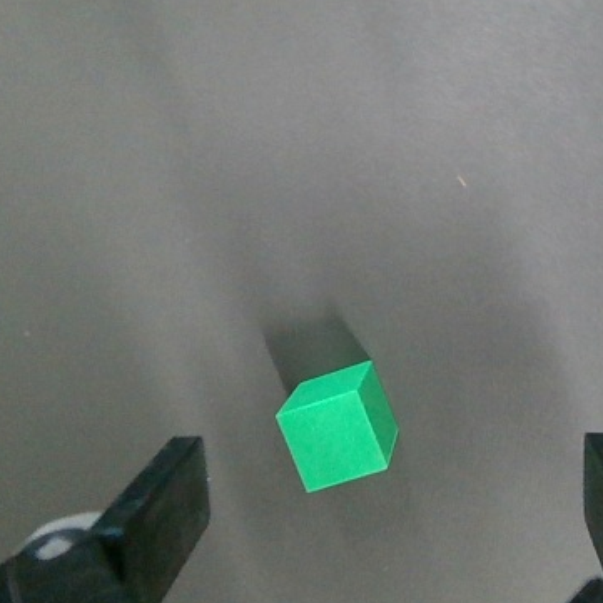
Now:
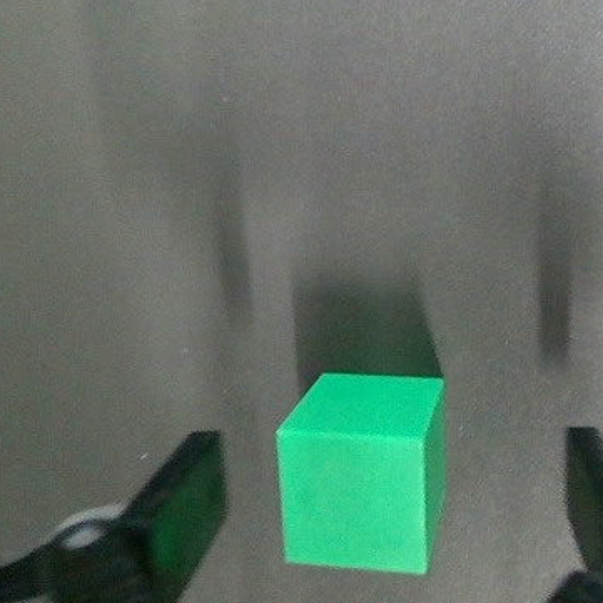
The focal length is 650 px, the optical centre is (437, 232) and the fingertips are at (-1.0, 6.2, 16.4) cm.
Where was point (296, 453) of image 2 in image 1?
[293, 425]
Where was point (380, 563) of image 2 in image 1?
[361, 472]
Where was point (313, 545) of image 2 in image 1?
[321, 476]
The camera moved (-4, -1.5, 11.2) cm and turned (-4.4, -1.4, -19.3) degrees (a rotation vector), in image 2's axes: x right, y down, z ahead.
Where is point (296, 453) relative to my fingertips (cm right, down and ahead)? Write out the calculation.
Same point in image 1: (293, 425)
Lens distortion: small
Without the rotation = (293, 425) rotated by (4.4, 1.4, 19.3) degrees = (265, 318)
Disparity in y = 318 - 453 = -135 px
Pixels from centre = 318 - 232 = 86 px
Depth = (focal length × move down - pixels from centre × move ahead) / disparity = (650 × (-1.5) - 86 × 11.2) / (-135) = (-975 - 963.2) / (-135) = -1938.2 / (-135) = 14.4 cm
Right of the camera = (x - centre x) × depth / focal length = (296 - 437) × 14.4 / 650 = -3.1 cm
Down from the camera = (y - centre y) × depth / focal length = (453 - 232) × 14.4 / 650 = 4.9 cm
Offset = (right, down, depth) - fingertips = (-3.1, 4.9, 14.4) - (-1.0, 6.2, 16.4) = (-2.1, -1.3, -2.0) cm
Between the fingers? maybe
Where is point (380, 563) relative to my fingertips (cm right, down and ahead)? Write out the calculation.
Same point in image 1: (361, 472)
Lens distortion: small
Without the rotation = (361, 472) rotated by (4.4, 1.4, 19.3) degrees = (314, 382)
Disparity in y = 382 - 563 = -181 px
Pixels from centre = 382 - 232 = 150 px
Depth = (focal length × move down - pixels from centre × move ahead) / disparity = (650 × (-1.5) - 150 × 11.2) / (-181) = (-975 - 1680) / (-181) = -2655 / (-181) = 14.7 cm
Right of the camera = (x - centre x) × depth / focal length = (380 - 437) × 14.7 / 650 = -1.3 cm
Down from the camera = (y - centre y) × depth / focal length = (563 - 232) × 14.7 / 650 = 7.5 cm
Offset = (right, down, depth) - fingertips = (-1.3, 7.5, 14.7) - (-1.0, 6.2, 16.4) = (-0.3, 1.3, -1.7) cm
Between the fingers? maybe
